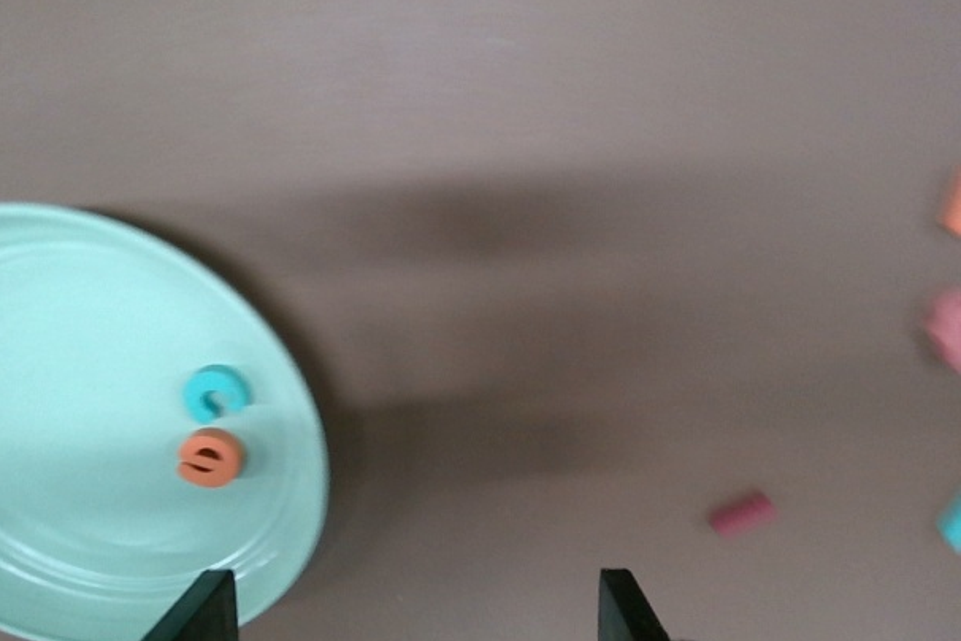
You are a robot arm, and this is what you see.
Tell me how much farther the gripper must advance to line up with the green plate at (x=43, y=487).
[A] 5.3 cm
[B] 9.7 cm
[B] 9.7 cm
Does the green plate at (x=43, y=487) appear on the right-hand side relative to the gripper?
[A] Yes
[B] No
[B] No
